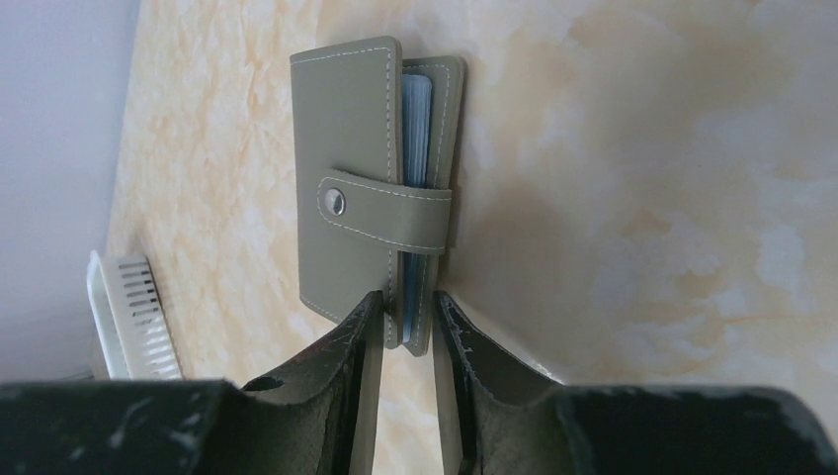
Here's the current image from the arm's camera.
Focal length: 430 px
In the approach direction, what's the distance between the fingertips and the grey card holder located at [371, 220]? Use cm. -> 1.7 cm
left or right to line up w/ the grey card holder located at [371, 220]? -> left
